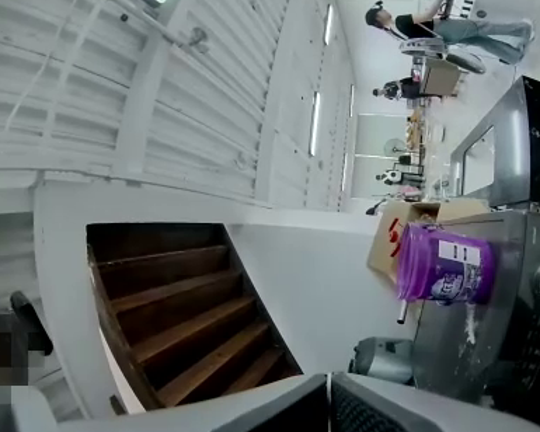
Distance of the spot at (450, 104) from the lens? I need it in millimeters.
3342 mm.
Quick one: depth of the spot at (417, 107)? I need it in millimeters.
4826 mm.
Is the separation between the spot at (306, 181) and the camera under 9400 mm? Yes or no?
Yes.
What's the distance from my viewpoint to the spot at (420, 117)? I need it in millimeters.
4772 mm.
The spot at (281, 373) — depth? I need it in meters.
1.571 m.
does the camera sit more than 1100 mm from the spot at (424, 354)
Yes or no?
No.
